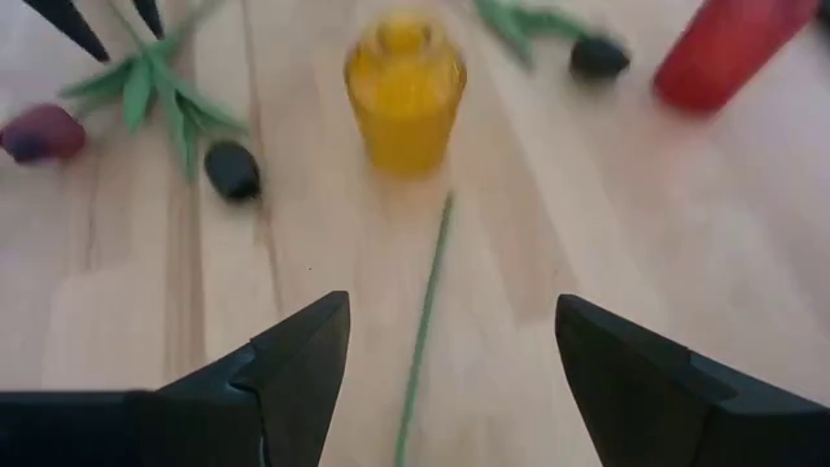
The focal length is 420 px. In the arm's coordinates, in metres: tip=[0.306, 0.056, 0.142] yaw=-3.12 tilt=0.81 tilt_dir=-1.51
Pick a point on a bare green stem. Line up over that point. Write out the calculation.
Bare green stem: pixel (426, 311)
Where the gripper would land: (448, 379)
Error right in the picture ~ -0.013 m
Error up in the picture ~ 0.040 m
Picture right, in the arm's axes = (cos(yaw), sin(yaw)) = (cos(-3.12), sin(-3.12)) = (-1.000, -0.022)
Picture up, in the arm's axes = (-sin(yaw), cos(yaw)) = (0.022, -1.000)
Move = error right * picture right + error up * picture up = -0.013 * (-1.000, -0.022) + 0.040 * (0.022, -1.000) = (0.014, -0.040) m
New position = tip + move = (0.306, 0.056) + (0.014, -0.040) = (0.320, 0.016) m
Length of the move = sqrt(0.014**2 + (-0.040)**2) = 0.042 m
Already lined up (within 0.02 m)? 0.042 >= 0.02, so no
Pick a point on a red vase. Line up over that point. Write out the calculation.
Red vase: pixel (720, 48)
Where the gripper would land: (448, 379)
Error right in the picture ~ 0.187 m
Error up in the picture ~ 0.203 m
Picture right, in the arm's axes = (cos(yaw), sin(yaw)) = (cos(-3.12), sin(-3.12)) = (-1.000, -0.022)
Picture up, in the arm's axes = (-sin(yaw), cos(yaw)) = (0.022, -1.000)
Move = error right * picture right + error up * picture up = 0.187 * (-1.000, -0.022) + 0.203 * (0.022, -1.000) = (-0.183, -0.207) m
New position = tip + move = (0.306, 0.056) + (-0.183, -0.207) = (0.123, -0.151) m
Length of the move = sqrt((-0.183)**2 + (-0.207)**2) = 0.276 m
Already lined up (within 0.02 m)? 0.276 >= 0.02, so no
